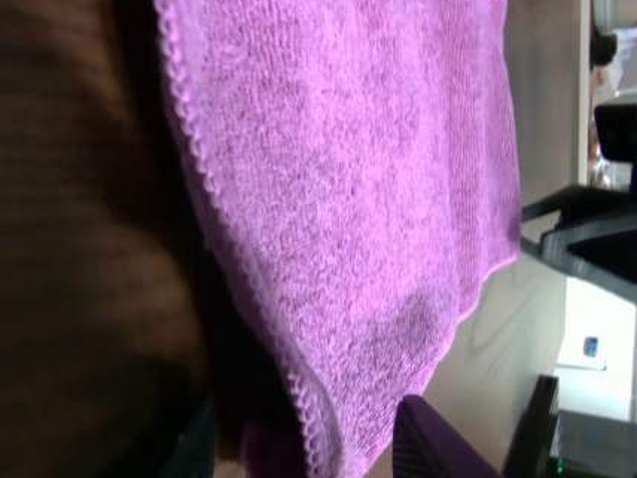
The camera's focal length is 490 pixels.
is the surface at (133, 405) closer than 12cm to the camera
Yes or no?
Yes.
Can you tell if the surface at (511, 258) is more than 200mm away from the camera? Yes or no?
Yes.
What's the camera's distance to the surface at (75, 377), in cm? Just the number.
7.5
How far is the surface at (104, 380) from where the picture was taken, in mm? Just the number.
79
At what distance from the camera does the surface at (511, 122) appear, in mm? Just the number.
305
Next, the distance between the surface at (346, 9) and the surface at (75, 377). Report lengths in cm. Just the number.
12.1
